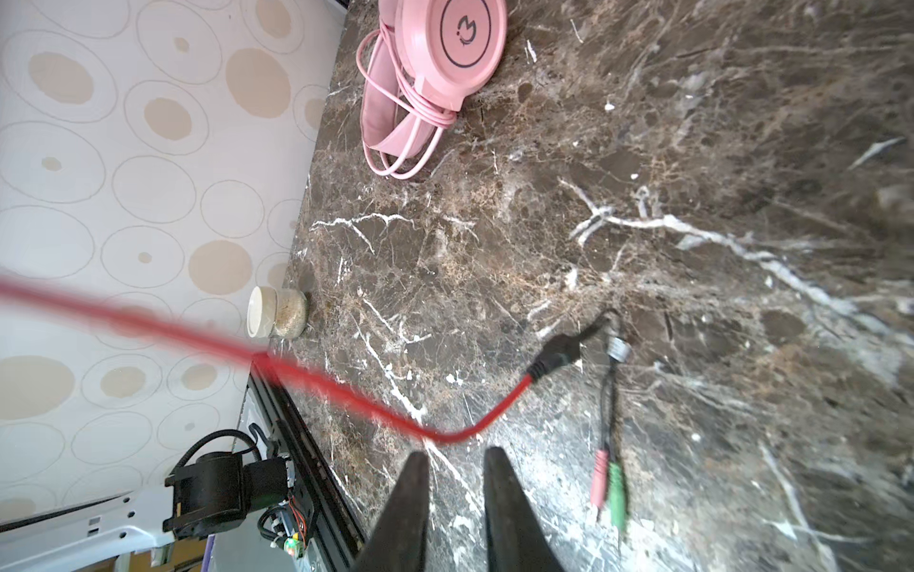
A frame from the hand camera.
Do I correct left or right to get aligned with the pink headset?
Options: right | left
left
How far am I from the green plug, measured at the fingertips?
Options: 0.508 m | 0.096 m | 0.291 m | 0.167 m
0.167 m
